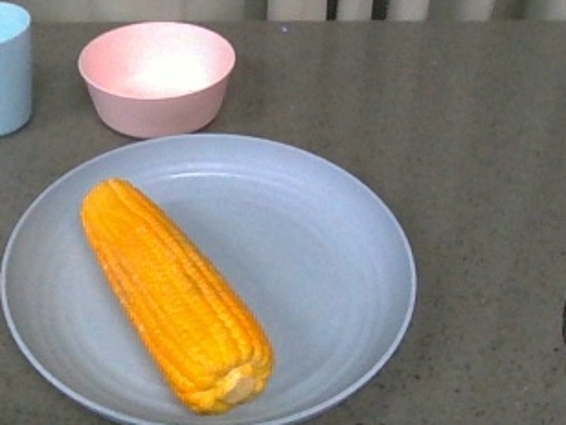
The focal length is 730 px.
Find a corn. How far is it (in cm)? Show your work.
Pixel: (201, 333)
Edges: (130, 318), (213, 267)
Size in the image = sqrt((213 - 130)**2 + (318 - 267)**2) = 97 px
Physical size ~ 4.8 cm
Depth = focal length * physical size / size in the image = 730 * 4.8 / 97 = 36.1 cm
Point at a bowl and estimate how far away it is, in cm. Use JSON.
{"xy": [155, 76], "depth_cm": 61.3}
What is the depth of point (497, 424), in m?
0.346
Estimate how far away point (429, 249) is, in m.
0.448
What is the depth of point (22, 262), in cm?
40.9
